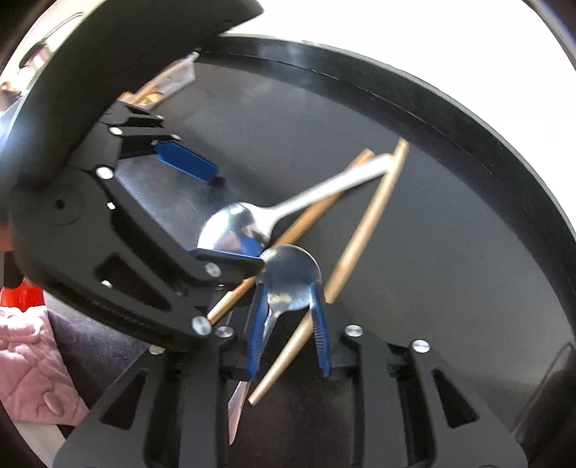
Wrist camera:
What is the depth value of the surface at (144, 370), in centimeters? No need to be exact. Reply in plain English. Relative to the camera, the surface at (144, 370) sits at a depth of 5 centimeters.
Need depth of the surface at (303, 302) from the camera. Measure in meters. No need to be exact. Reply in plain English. The surface at (303, 302) sits 0.15 meters from the camera.
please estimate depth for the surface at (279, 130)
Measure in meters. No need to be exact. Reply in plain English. The range from the camera to the surface at (279, 130) is 0.21 meters.
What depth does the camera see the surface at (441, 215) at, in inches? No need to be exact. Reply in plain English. The surface at (441, 215) sits 6 inches from the camera.
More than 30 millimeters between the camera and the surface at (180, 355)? yep
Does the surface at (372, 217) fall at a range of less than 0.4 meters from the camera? yep
